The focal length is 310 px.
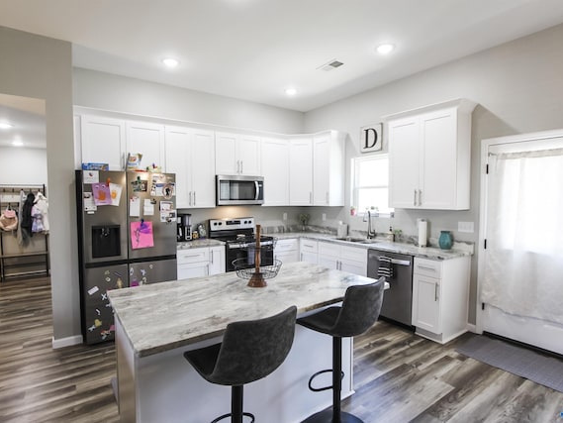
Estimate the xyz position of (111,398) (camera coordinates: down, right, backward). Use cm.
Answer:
(141, -129, -238)

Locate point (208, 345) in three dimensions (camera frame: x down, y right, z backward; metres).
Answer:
(0.74, -0.41, -1.74)

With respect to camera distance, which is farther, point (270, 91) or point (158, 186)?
point (270, 91)

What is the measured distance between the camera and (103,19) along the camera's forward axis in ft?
9.06

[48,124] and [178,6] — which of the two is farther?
[48,124]

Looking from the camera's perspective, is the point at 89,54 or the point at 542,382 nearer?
the point at 542,382

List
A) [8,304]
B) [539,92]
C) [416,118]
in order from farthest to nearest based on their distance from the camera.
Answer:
1. [8,304]
2. [416,118]
3. [539,92]

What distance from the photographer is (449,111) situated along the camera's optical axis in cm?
335

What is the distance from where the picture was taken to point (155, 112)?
4307 mm

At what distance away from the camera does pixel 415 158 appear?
3704 millimetres

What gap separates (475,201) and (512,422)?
2117 millimetres

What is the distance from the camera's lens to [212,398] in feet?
5.71

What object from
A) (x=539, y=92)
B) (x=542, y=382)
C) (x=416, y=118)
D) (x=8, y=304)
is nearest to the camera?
(x=542, y=382)

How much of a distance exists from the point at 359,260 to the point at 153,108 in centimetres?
342

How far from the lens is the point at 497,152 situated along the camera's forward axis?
3.28m

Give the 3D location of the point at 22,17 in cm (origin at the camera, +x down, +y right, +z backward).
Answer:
(-167, -224, -272)

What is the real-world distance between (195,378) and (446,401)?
6.21 feet

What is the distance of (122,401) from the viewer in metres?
1.94

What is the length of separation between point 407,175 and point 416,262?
1062 millimetres

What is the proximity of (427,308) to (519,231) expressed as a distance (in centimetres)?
119

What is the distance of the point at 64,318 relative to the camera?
10.7 ft

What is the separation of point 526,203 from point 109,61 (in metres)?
4.73

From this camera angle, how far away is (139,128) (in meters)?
3.94
